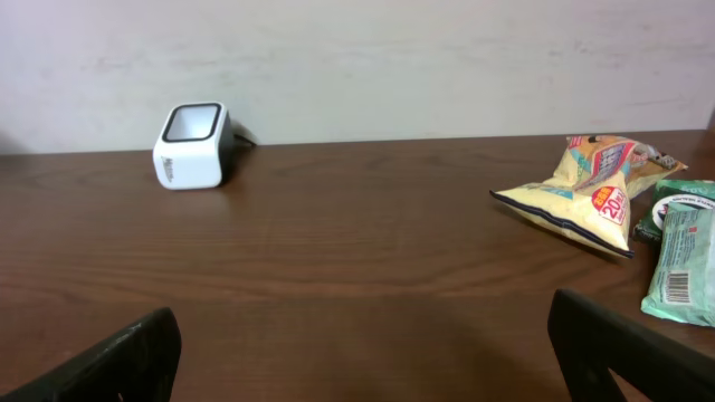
how far is the yellow chip bag at [577, 204] in front of gripper along the direction its pointing
(in centimeters) Reply in plain English.
Approx. 23.6 cm.
Compute the distance along the gripper's forward axis from the finger tips to the snack bag at [690, 193]. (in centimeters) Reply in plain English.
That'd be 25.2 cm.
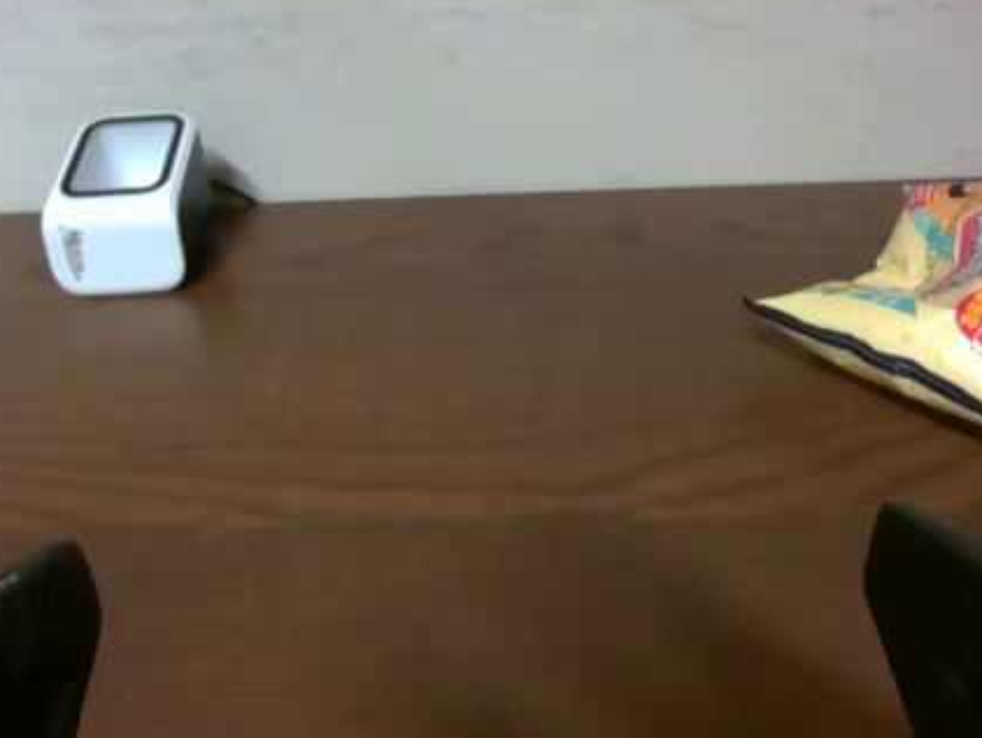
how far is the yellow chip bag at [924, 327] in front of gripper along the direction its pointing
(in centimeters) Reply in plain English.
Approx. 23.6 cm.
